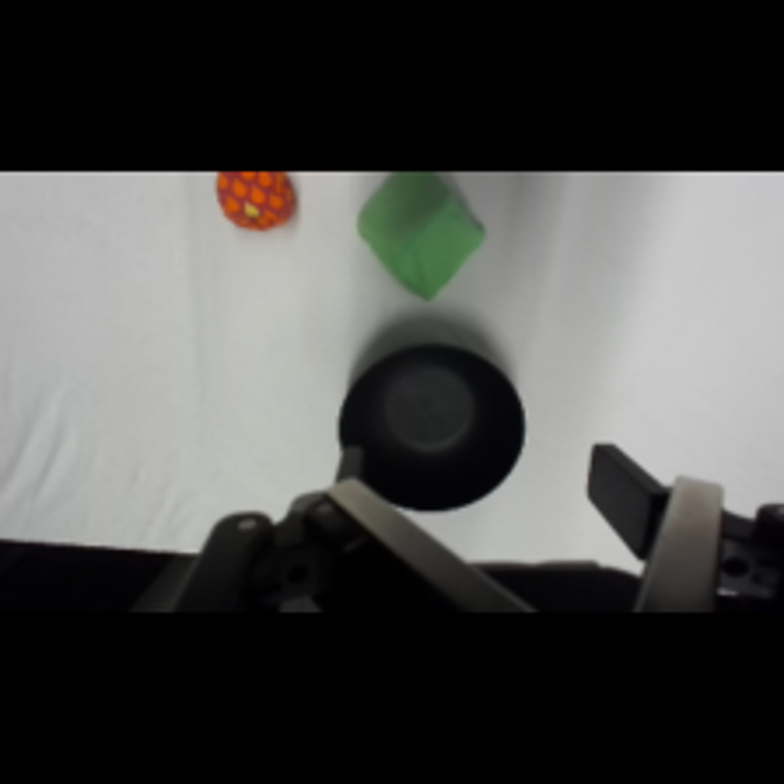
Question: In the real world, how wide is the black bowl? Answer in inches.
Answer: 7.0

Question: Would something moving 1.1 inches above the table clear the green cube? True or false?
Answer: false

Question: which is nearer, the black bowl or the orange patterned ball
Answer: orange patterned ball

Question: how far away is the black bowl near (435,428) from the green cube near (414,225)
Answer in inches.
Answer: 8.3

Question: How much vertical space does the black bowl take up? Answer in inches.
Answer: 2.2

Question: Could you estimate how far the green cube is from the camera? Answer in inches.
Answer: 14.0

